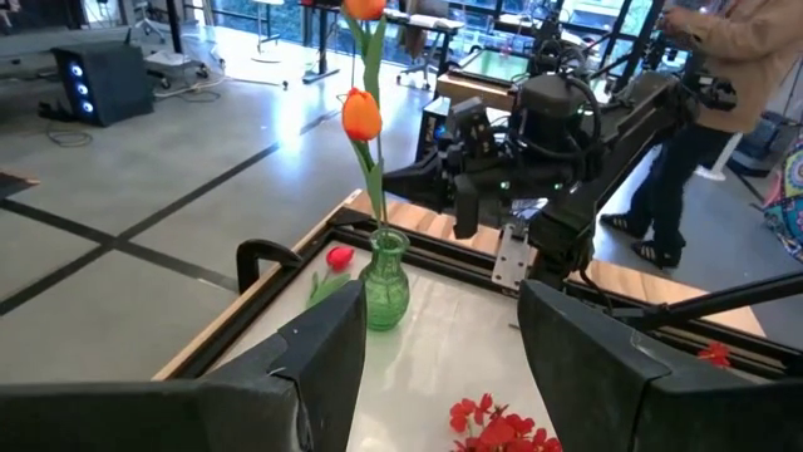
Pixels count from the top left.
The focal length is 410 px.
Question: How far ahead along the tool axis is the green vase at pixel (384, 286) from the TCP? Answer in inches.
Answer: about 14.1 inches

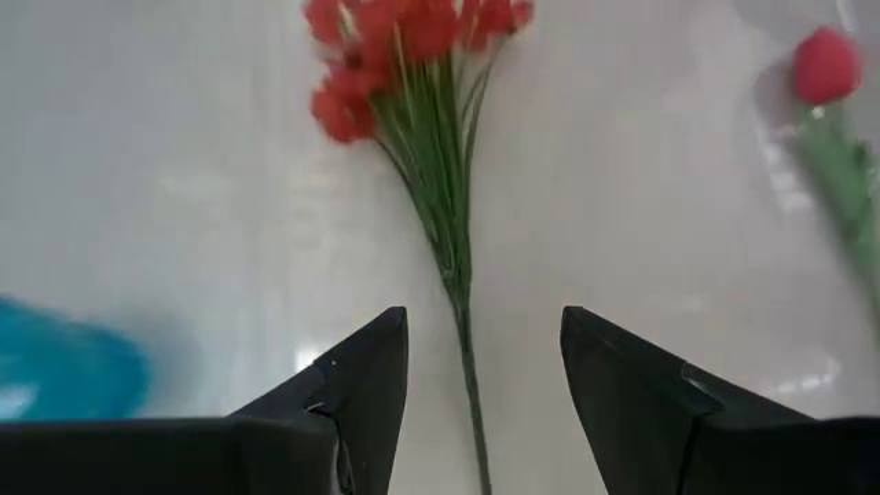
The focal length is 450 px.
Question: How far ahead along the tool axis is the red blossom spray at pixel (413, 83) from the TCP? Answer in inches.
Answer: about 6.0 inches

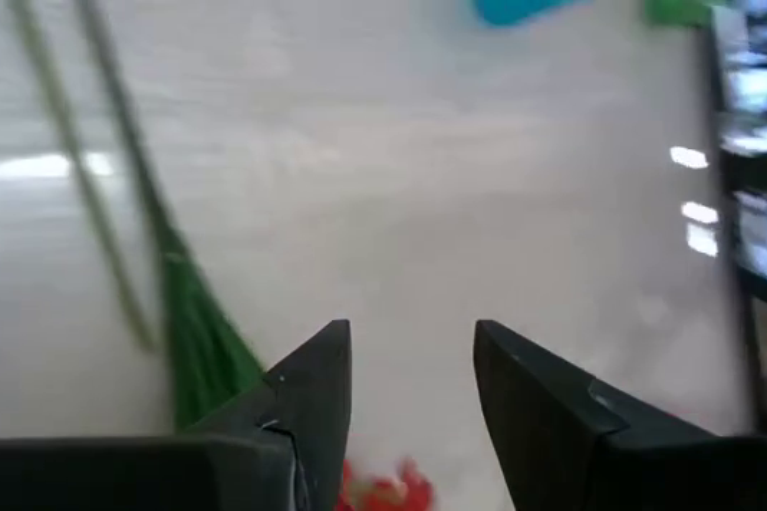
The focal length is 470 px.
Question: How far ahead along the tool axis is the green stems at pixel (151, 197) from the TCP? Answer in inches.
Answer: about 3.8 inches

